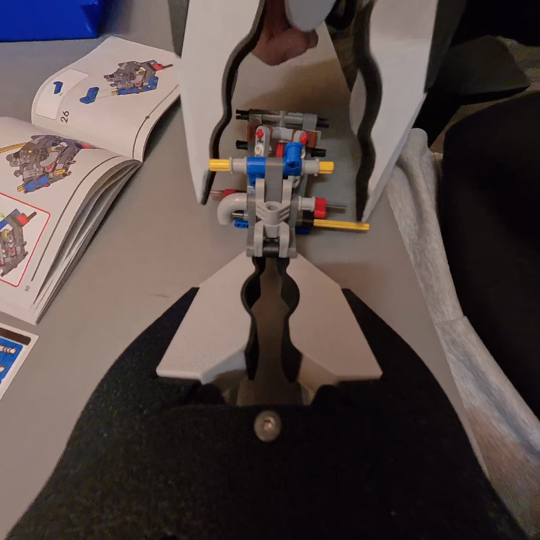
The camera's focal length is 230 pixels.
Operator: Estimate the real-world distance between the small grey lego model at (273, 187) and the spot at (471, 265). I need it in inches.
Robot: About 7.2 inches
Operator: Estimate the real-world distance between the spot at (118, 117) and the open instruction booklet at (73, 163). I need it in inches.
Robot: About 2.3 inches
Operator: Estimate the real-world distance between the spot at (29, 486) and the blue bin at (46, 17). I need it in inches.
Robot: About 14.6 inches
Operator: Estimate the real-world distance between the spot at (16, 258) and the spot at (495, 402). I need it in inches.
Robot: About 14.5 inches
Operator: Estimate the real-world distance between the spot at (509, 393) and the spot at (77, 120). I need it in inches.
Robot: About 15.9 inches
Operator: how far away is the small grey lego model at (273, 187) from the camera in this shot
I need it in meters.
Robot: About 0.103 meters
